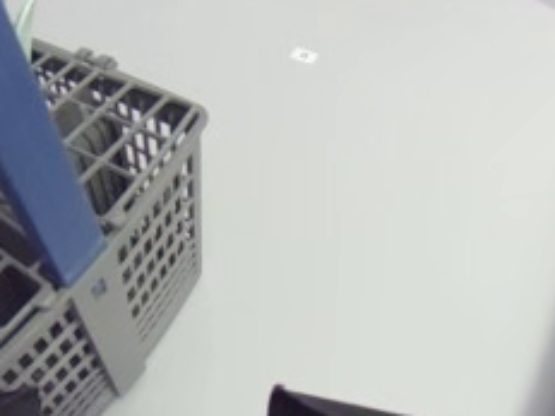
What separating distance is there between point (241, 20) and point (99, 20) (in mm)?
118

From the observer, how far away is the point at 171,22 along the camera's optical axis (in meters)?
0.427

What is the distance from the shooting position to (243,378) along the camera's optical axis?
0.258 metres

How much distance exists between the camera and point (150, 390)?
249mm

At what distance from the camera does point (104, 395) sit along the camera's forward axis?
0.736ft

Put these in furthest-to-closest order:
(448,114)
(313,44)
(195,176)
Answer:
(313,44) → (448,114) → (195,176)

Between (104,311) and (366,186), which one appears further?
(366,186)

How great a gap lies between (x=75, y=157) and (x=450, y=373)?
0.212 metres

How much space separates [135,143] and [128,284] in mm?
51

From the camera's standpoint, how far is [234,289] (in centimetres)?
28.6

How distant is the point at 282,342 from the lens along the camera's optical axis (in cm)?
27.1

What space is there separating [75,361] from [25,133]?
4.08 inches

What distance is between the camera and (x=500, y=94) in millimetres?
409

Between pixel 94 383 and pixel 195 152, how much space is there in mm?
102

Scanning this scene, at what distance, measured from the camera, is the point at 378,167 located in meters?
0.348

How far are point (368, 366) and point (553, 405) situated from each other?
0.113 metres

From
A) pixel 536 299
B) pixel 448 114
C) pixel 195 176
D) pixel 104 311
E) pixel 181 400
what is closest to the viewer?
pixel 104 311

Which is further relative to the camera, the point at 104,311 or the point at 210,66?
the point at 210,66

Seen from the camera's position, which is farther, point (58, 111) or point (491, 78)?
point (491, 78)

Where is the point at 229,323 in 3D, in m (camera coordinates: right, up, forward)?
(-0.024, -0.059, 0.274)

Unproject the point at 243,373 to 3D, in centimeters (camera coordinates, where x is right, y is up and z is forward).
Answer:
(-1.5, -8.1, 25.9)

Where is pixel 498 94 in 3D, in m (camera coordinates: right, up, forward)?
(0.180, 0.091, 0.409)

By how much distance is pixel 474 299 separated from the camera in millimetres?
298
